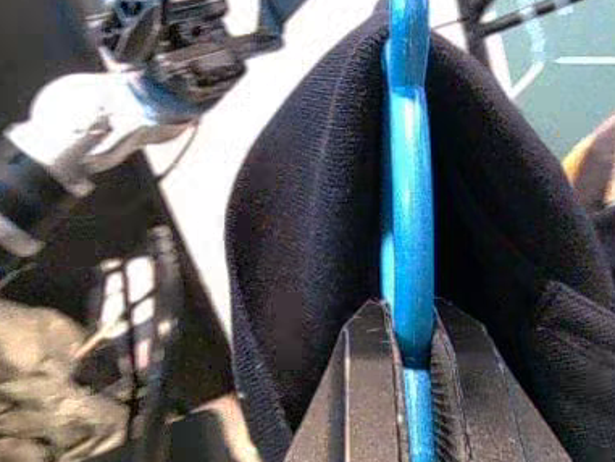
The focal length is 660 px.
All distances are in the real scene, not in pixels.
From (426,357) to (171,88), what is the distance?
0.947 feet

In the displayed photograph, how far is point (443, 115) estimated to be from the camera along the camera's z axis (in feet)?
0.350

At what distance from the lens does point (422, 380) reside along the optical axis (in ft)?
0.275

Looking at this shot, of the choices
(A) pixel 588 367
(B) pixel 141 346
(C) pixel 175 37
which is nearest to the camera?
(A) pixel 588 367

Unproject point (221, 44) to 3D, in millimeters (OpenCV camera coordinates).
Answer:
(-43, -95, 338)

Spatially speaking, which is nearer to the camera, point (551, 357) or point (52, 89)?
point (551, 357)

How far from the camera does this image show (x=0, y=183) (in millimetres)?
387

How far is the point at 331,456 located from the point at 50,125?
369 mm

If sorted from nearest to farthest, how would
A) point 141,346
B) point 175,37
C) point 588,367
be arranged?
point 588,367, point 175,37, point 141,346

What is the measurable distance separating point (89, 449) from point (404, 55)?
1.123 metres

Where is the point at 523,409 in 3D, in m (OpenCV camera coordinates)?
(0.025, 0.021, 0.074)

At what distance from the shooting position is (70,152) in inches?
15.57

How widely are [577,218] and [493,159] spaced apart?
0.018 metres

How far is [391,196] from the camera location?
0.097 meters

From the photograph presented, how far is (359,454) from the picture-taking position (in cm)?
6.8

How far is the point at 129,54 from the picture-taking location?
12.99 inches

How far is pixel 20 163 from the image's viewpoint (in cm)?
38.9

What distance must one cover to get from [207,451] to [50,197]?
2.070 ft

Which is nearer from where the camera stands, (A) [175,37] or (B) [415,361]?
(B) [415,361]

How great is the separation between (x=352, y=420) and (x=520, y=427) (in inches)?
0.74

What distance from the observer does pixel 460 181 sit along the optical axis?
11.2 centimetres

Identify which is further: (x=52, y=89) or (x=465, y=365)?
(x=52, y=89)

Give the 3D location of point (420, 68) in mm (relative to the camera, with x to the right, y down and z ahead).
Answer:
(16, -23, 94)
